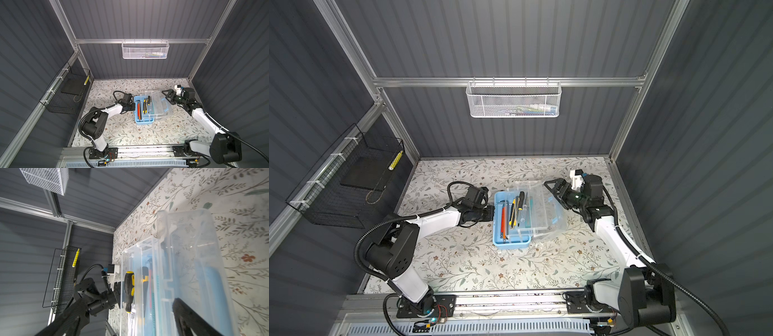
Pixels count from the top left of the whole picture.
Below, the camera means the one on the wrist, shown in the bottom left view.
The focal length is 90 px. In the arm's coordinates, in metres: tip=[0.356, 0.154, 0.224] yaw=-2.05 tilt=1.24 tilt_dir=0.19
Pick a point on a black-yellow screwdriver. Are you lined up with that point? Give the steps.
Black-yellow screwdriver: pixel (129, 284)
Spot straight below the gripper: (221, 294)
Offset right in the picture ≈ -0.152 m
Offset up in the picture ≈ 0.023 m
Picture right, in the arm's axes = (cos(yaw), sin(yaw)) = (cos(-2.05), sin(-2.05)) = (-0.461, -0.887)
Picture up, in the arm's axes = (-sin(yaw), cos(yaw)) = (0.887, -0.461)
Move = offset right * picture right + offset up * picture up = -0.152 * (-0.461, -0.887) + 0.023 * (0.887, -0.461) = (0.090, 0.124) m
Goal = tip + move = (0.356, 0.154) + (0.090, 0.124) = (0.446, 0.278) m
Length of the move = sqrt(0.090^2 + 0.124^2) = 0.153 m
Lined up (within 0.02 m)? 0.153 >= 0.02, so no
